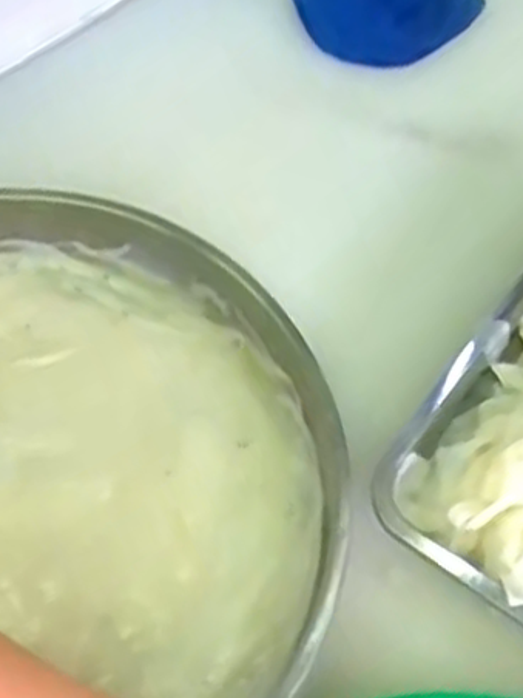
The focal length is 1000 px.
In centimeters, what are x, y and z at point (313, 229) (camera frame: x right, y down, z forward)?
(3.9, -8.8, 75.3)

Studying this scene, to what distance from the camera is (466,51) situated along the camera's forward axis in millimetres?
882

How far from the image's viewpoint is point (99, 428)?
2.105ft

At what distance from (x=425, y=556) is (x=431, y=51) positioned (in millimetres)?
459

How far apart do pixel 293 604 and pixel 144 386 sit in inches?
6.86

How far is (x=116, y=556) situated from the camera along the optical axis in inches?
24.03

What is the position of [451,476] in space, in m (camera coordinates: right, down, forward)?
(0.119, 0.081, 0.629)

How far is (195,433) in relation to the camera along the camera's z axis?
25.41 inches

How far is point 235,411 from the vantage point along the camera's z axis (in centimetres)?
65.5

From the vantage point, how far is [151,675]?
0.58 m

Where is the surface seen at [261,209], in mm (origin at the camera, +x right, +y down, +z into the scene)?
(0, -102, 746)

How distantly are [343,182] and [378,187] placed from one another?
0.092ft

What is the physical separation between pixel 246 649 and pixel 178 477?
4.61 inches

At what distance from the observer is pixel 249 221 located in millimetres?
739

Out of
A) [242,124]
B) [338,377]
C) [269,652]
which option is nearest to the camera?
[269,652]

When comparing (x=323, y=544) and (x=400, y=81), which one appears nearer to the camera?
(x=323, y=544)

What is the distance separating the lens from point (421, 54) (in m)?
0.87

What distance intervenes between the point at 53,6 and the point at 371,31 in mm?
262

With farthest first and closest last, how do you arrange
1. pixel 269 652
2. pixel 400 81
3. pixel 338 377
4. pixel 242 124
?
pixel 400 81, pixel 242 124, pixel 338 377, pixel 269 652

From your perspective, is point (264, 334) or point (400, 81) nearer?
point (264, 334)

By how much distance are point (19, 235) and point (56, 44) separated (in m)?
0.20

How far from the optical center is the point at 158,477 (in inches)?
24.81

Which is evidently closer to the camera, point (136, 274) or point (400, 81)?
point (136, 274)
